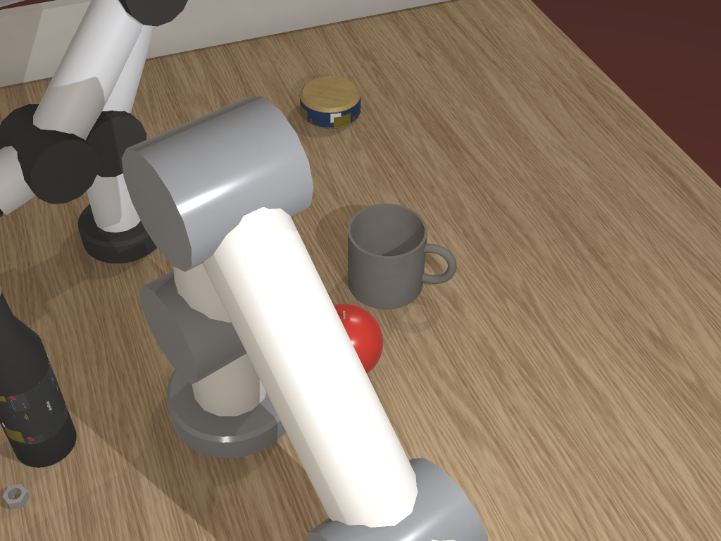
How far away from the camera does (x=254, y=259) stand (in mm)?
648

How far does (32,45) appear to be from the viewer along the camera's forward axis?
129.0 centimetres

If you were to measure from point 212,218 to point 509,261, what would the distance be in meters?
0.526

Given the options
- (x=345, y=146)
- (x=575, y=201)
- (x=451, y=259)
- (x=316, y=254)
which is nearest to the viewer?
(x=451, y=259)

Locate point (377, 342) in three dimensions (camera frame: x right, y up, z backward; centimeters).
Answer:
(1.7, -7.3, -91.4)

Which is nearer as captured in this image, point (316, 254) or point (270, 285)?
point (270, 285)

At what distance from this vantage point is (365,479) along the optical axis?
667 millimetres

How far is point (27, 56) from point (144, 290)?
2.209 feet

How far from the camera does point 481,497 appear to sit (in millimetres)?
853

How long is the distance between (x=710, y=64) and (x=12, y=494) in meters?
2.310

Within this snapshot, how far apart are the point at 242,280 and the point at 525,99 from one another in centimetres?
77.3

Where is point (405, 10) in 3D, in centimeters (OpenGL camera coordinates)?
(7.4, 42.4, -147.6)

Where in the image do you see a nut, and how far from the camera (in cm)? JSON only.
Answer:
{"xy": [13, 492], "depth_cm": 84.8}

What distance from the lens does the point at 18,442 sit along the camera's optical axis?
0.842 m

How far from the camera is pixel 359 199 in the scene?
45.28 inches

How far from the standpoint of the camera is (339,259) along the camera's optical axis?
1.074m

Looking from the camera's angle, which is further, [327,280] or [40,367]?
[327,280]

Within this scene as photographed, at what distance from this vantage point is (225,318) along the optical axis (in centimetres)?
76.4
